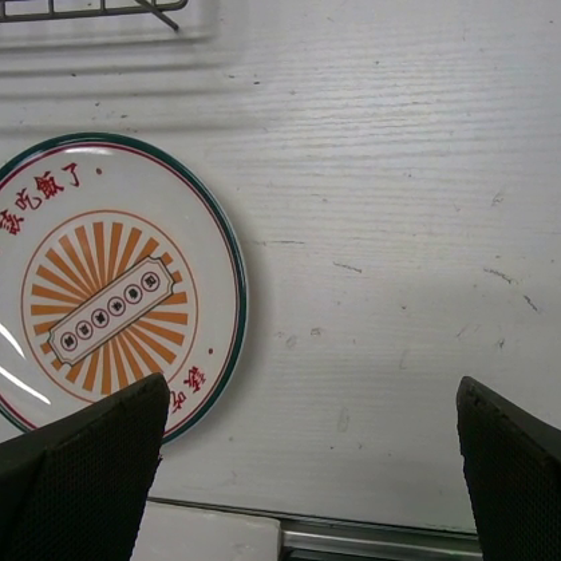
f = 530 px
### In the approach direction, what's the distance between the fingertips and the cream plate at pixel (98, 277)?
About 13.2 centimeters

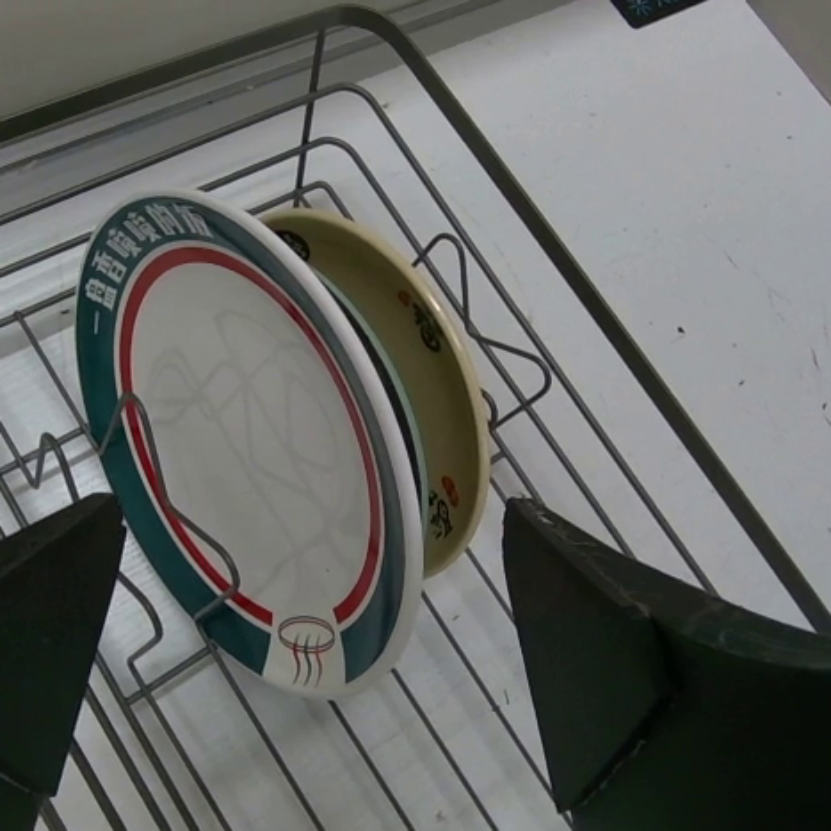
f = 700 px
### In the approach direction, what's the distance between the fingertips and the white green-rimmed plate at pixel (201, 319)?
About 9.7 centimeters

